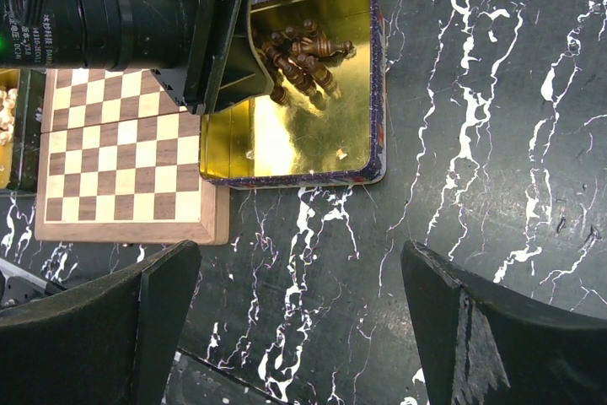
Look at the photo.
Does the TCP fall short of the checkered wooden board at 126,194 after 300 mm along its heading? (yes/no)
no

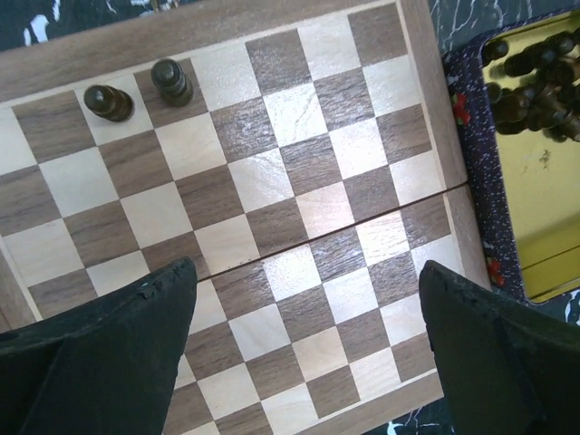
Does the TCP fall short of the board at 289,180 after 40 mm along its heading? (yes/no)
yes

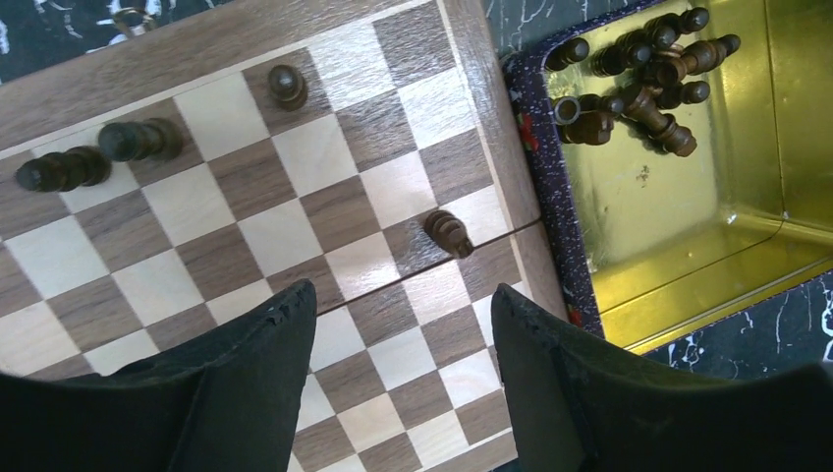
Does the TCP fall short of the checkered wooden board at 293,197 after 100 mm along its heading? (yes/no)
no

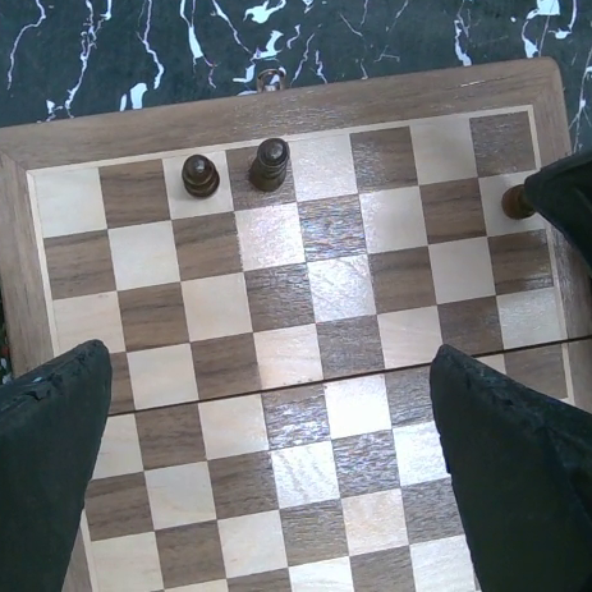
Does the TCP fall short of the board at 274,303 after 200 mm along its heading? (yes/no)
no

